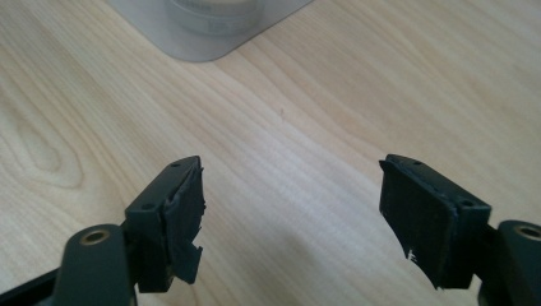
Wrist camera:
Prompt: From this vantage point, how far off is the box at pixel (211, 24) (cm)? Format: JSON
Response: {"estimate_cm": 17.8}

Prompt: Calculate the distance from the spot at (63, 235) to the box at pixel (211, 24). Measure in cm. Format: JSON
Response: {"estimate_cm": 14.1}

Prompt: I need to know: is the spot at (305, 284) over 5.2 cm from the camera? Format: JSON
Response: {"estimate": true}

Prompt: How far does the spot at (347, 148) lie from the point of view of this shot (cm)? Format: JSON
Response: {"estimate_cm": 16.4}

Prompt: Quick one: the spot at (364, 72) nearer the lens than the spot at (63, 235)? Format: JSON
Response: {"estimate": false}

